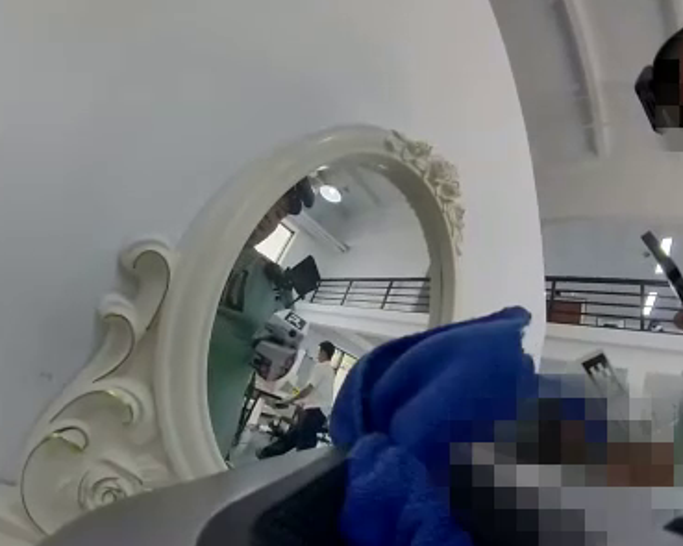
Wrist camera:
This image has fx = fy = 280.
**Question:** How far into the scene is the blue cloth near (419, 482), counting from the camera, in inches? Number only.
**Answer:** 2.9

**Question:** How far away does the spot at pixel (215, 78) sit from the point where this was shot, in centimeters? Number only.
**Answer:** 28.8

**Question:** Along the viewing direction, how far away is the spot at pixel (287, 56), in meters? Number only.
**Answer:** 0.346

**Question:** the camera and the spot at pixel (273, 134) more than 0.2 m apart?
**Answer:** yep

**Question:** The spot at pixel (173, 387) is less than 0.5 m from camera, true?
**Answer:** yep

